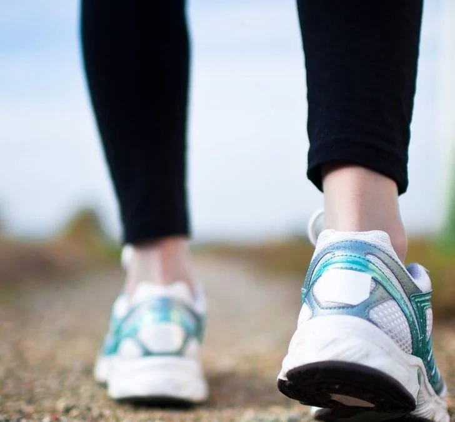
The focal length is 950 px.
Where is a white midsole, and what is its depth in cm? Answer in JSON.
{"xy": [152, 377], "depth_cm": 76.5}
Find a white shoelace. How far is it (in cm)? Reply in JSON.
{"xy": [314, 226], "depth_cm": 64.0}
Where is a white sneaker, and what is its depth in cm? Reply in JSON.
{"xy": [155, 346], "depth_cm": 78.3}
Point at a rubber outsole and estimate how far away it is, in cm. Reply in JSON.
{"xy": [345, 386], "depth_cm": 54.6}
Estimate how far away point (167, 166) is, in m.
0.826
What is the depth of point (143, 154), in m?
0.814
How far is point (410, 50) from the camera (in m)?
0.599
